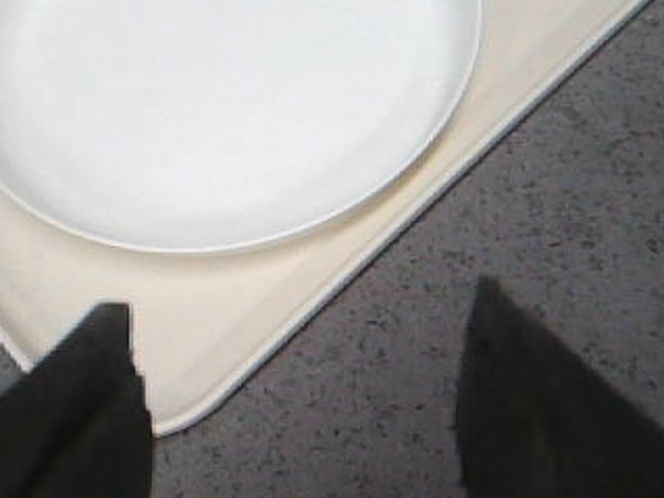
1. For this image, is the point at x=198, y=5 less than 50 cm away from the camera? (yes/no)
Yes
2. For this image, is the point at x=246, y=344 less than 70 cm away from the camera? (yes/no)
Yes
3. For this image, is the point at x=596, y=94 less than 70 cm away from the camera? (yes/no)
Yes
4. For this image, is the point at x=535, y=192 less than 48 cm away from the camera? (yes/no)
Yes
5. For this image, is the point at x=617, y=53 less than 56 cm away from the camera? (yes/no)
Yes
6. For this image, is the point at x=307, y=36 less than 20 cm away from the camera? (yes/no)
No
